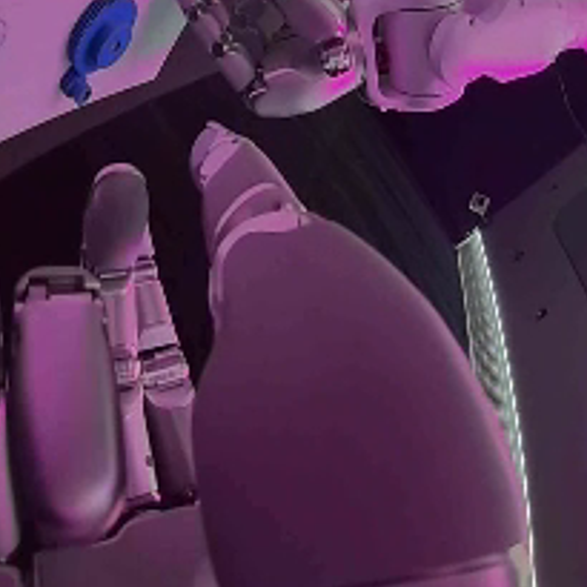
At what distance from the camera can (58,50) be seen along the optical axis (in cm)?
21.6

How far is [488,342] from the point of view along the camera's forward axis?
100.63 inches

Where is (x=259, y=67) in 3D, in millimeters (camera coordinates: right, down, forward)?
(-25, -146, 290)

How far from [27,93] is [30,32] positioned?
0.050 m

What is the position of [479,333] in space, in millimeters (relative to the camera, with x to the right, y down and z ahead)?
(1351, 235, 2652)

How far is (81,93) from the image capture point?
9.78 inches

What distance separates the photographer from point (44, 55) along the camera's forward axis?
0.205 metres

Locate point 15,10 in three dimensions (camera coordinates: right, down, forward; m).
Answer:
(-0.150, -0.128, 0.154)

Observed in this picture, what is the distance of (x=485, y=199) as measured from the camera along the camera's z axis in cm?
304.0

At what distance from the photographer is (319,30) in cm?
26.2

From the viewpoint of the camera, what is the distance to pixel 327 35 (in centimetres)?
26.2

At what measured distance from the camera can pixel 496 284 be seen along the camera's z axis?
273.5 cm

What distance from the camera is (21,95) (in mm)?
211
